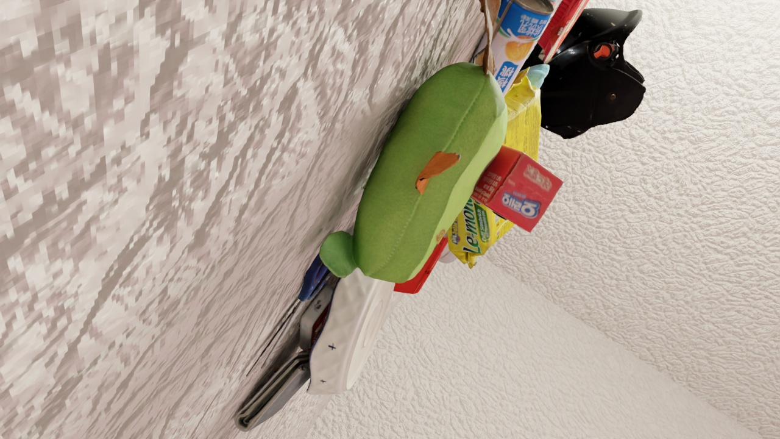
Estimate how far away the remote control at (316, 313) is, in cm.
68.4
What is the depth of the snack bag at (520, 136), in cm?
76.3
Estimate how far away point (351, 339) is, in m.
0.666
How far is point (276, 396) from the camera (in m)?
0.654
